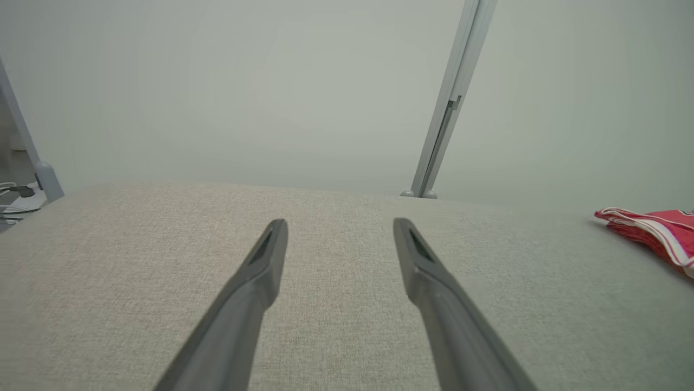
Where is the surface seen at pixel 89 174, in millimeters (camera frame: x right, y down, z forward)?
(-680, -90, 669)

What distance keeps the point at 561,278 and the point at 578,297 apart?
27mm

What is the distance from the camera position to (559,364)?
204 millimetres

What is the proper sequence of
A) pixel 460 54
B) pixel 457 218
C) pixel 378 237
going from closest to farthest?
pixel 378 237, pixel 457 218, pixel 460 54

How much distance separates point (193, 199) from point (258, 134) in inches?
13.31

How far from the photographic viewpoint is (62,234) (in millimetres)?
267

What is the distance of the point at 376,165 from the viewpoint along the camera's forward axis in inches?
28.26

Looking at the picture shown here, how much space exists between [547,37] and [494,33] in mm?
128

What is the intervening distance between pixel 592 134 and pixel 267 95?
33.93 inches

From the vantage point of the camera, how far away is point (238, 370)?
6.2 cm

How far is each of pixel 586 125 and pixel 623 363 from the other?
0.719 m

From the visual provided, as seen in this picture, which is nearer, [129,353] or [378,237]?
[129,353]

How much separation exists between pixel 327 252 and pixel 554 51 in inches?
28.35

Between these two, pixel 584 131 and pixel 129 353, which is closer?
pixel 129 353

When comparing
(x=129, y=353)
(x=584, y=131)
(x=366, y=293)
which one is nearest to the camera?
(x=129, y=353)

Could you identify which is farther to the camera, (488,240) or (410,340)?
(488,240)

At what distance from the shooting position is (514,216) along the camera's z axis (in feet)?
1.393

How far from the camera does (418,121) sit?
0.665 metres

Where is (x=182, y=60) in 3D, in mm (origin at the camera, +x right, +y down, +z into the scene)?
(-353, -317, 551)

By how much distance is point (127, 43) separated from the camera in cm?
52.3

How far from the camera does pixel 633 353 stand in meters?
0.220

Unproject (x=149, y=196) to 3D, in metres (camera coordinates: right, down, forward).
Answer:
(-0.267, -0.016, 0.350)

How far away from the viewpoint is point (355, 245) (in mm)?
299
